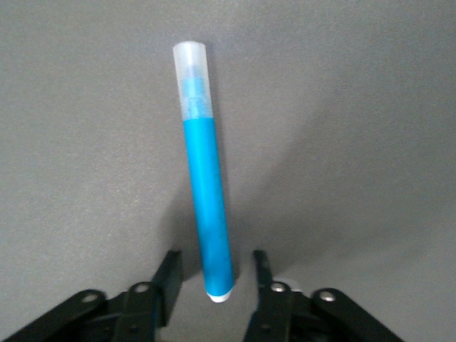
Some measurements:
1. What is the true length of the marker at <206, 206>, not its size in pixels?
132 millimetres
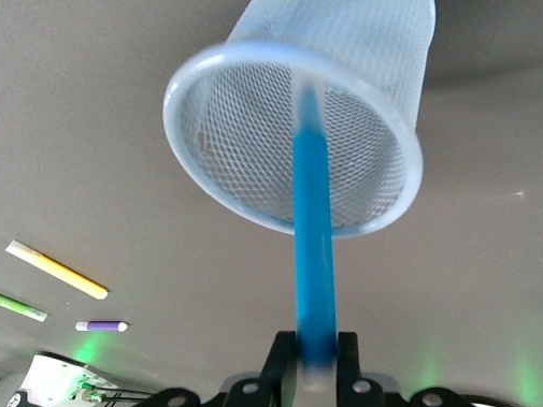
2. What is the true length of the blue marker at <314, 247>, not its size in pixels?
97 millimetres
